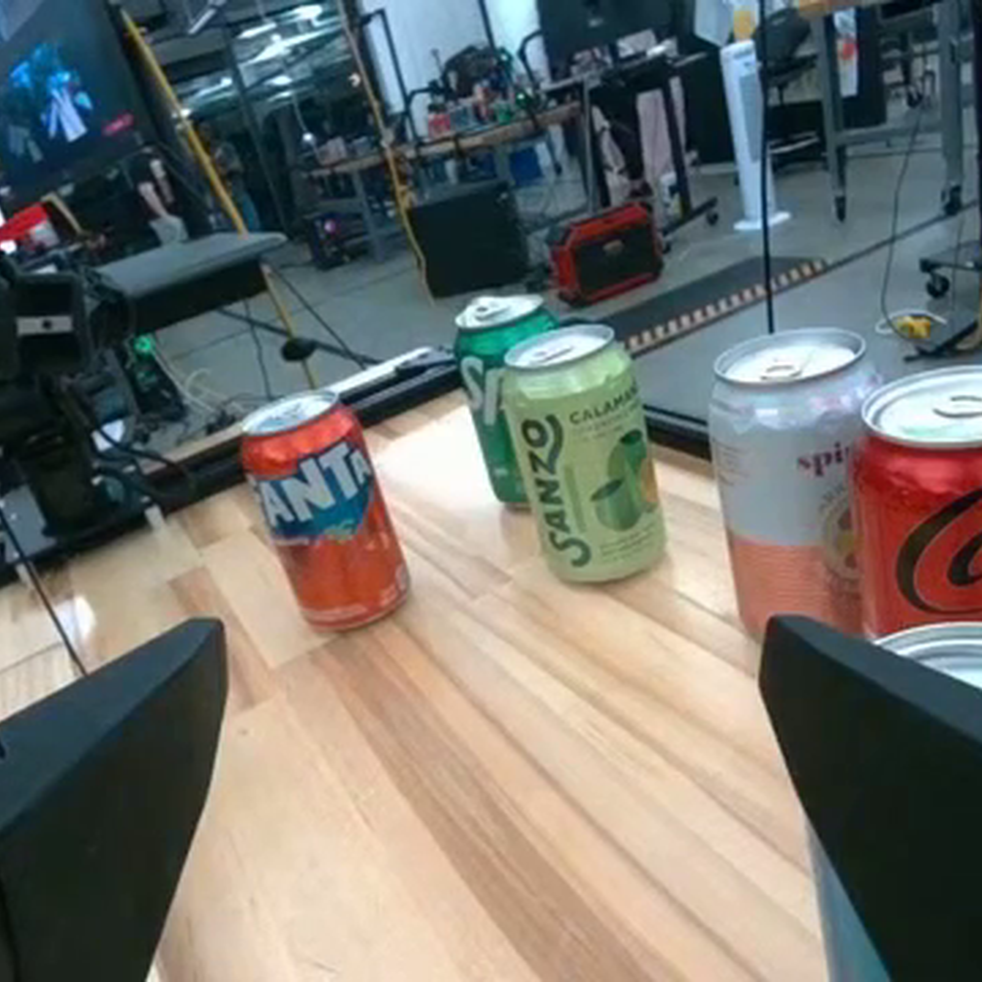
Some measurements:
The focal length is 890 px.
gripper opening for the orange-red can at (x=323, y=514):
0.061 m
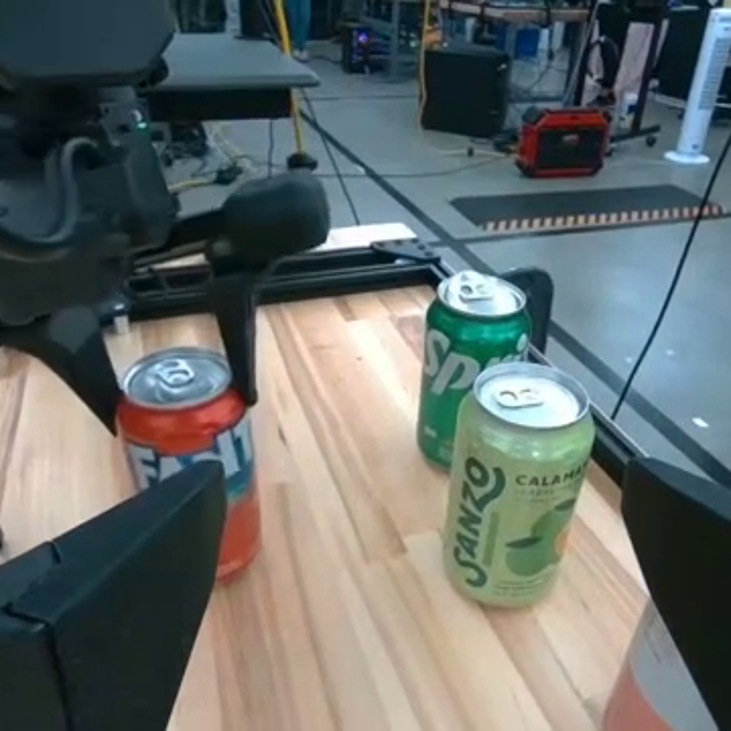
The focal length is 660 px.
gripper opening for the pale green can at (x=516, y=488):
0.061 m
